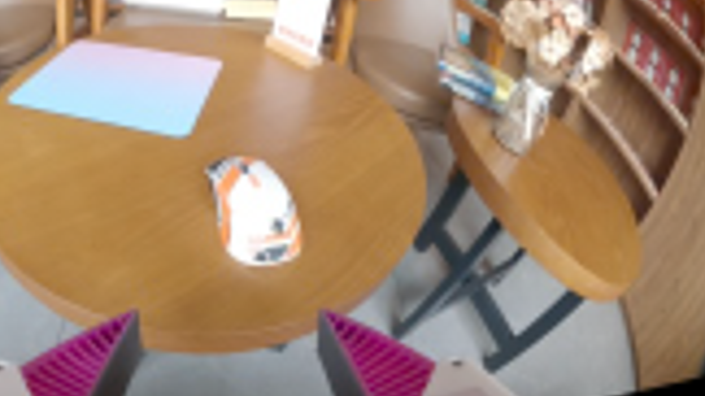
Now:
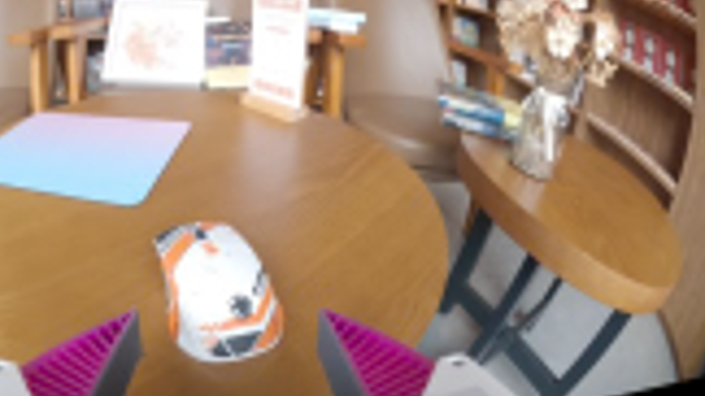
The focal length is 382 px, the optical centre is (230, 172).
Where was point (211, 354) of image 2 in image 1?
[253, 259]
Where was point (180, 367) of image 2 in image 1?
[230, 268]
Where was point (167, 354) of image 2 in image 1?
[219, 259]
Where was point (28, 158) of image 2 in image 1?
[78, 88]
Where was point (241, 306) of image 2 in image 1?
[278, 226]
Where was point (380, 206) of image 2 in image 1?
[377, 156]
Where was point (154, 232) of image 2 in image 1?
[205, 163]
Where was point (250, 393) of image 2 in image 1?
[278, 288]
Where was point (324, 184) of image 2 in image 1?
[333, 131]
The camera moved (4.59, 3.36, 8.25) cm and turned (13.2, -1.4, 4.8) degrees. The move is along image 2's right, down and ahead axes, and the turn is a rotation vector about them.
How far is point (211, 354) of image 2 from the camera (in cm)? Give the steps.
Same point in image 1: (253, 259)
Lens distortion: too large to triangulate
Depth by eye ≈ 19.9 cm
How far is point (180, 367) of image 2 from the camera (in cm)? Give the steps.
Same point in image 1: (230, 268)
Lens distortion: too large to triangulate
Depth by eye ≈ 20.0 cm
